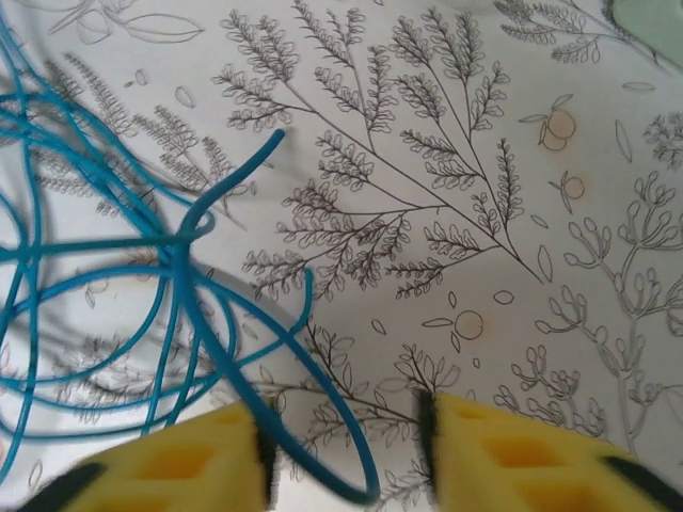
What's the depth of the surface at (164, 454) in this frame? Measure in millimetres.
70 millimeters.
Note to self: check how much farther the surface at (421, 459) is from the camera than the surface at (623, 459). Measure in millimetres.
62 millimeters.
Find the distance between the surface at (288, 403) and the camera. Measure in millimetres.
120 millimeters.
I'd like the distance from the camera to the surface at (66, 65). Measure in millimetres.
115 millimeters.
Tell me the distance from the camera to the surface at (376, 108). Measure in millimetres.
124 millimeters.
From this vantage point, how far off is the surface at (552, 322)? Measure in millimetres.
129 millimeters.
